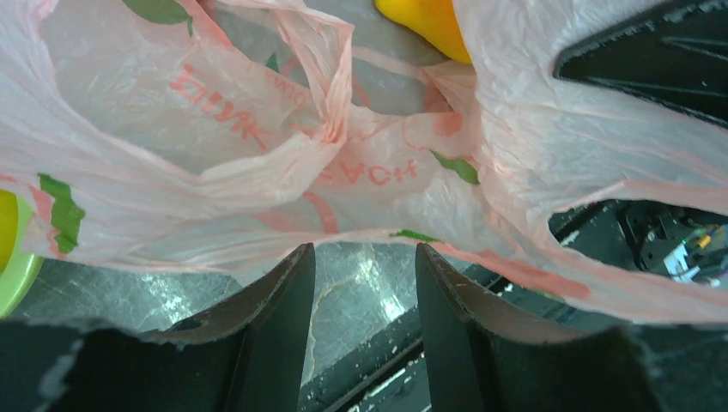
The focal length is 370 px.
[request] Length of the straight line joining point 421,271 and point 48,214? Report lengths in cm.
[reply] 12.9
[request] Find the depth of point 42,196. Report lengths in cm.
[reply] 12.3
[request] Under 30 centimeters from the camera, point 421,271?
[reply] yes
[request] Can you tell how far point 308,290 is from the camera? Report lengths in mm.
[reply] 129
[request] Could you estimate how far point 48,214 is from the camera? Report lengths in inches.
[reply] 5.0
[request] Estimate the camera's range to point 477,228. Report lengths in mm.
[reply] 200
